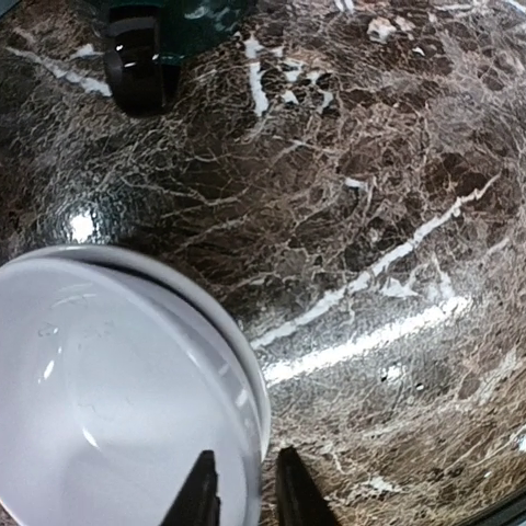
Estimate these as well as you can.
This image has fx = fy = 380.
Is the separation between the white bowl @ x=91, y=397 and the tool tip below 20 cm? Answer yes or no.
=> yes
